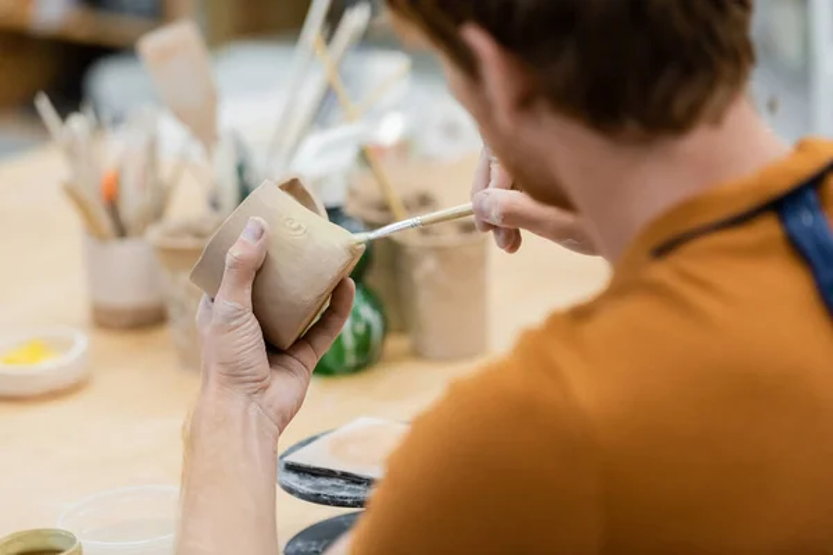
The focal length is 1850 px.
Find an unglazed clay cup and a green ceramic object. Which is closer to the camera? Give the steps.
Unglazed clay cup: pixel (285, 261), depth ~ 125.6 cm
Green ceramic object: pixel (360, 319), depth ~ 155.7 cm
Depths: 125.6 < 155.7
Answer: unglazed clay cup
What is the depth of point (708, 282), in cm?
100.2
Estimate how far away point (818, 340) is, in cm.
99.8
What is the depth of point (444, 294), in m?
1.574
